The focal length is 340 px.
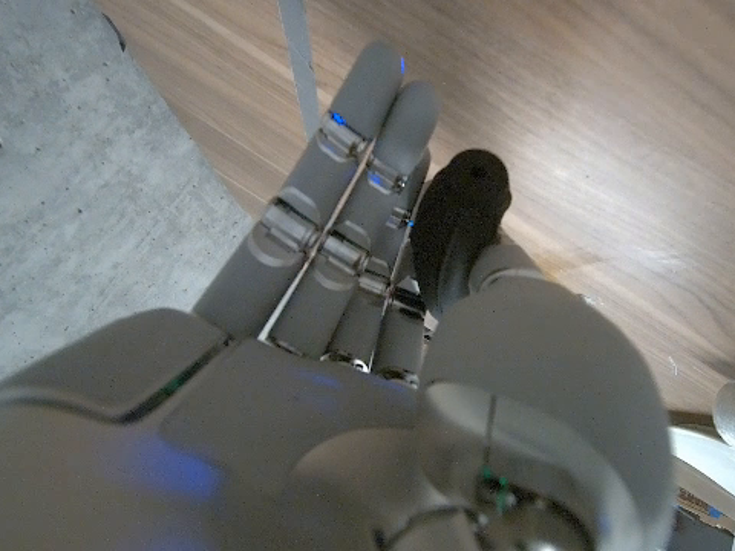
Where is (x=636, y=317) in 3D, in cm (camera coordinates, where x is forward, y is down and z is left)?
(24.7, 3.1, -21.3)

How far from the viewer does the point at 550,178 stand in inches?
7.26

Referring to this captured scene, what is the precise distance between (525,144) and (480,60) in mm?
48

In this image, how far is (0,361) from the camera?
0.447m

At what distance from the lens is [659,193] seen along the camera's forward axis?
15.2 centimetres

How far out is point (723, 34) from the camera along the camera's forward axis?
3.80 inches

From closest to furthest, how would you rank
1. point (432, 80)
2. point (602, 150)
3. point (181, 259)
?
point (602, 150) < point (432, 80) < point (181, 259)

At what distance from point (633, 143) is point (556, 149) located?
0.111 feet

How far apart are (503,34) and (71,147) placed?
43.6 centimetres

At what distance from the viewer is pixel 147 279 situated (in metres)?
0.609

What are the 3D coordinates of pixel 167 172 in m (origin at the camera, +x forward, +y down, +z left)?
(0.523, -0.136, 0.281)

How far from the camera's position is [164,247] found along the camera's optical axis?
605 mm

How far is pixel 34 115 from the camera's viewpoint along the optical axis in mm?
344

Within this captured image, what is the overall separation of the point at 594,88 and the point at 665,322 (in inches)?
7.57

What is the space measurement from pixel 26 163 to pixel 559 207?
18.44 inches

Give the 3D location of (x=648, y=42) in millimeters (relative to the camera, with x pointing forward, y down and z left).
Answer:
(110, -75, -98)

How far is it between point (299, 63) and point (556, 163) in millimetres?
174

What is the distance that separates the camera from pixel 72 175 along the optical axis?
1.329ft

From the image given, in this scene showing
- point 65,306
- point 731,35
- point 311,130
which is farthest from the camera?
point 65,306

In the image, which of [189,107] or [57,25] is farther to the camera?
[189,107]

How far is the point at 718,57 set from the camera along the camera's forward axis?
10.1cm

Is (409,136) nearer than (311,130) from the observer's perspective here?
Yes

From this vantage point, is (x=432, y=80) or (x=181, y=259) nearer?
(x=432, y=80)
